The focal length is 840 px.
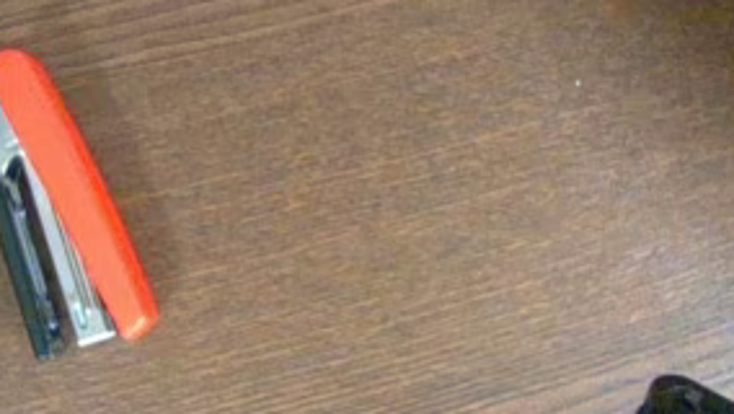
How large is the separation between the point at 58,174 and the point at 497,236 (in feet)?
0.479

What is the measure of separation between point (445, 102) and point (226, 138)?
0.248 ft

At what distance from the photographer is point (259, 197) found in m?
0.286

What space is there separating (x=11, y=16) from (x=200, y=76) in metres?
0.075

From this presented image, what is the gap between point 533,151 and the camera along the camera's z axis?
29.0 cm

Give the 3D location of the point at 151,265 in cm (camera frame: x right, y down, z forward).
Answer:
(-7.4, 2.0, 28.4)

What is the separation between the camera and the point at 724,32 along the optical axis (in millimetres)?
294

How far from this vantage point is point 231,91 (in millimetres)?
288

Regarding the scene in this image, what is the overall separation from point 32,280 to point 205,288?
0.058m

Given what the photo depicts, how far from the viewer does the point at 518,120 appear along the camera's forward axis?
290 mm

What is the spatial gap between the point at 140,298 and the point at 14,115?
7.4 centimetres

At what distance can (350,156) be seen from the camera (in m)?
0.288

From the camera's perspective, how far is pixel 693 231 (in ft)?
0.952

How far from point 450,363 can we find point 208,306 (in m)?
0.082

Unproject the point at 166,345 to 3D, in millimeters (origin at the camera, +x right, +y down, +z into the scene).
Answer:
(-68, 47, 283)

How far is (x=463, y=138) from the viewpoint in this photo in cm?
28.9

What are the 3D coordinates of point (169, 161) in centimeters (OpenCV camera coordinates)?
(-6.9, -1.6, 28.6)

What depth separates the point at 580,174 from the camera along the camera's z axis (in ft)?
0.951
